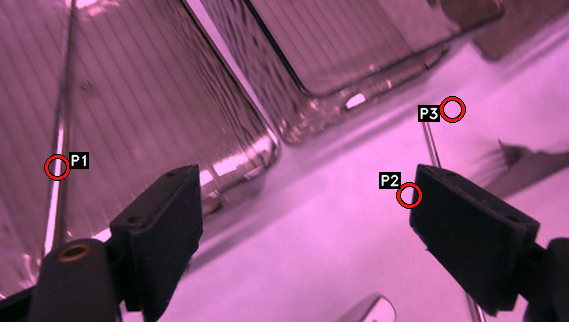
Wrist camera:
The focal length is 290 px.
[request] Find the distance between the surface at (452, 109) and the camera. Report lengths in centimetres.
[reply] 25 cm
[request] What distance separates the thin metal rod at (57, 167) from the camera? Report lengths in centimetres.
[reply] 19 cm
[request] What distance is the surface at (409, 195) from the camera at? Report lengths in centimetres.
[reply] 22 cm
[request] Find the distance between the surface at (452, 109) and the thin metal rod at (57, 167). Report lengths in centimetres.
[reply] 31 cm
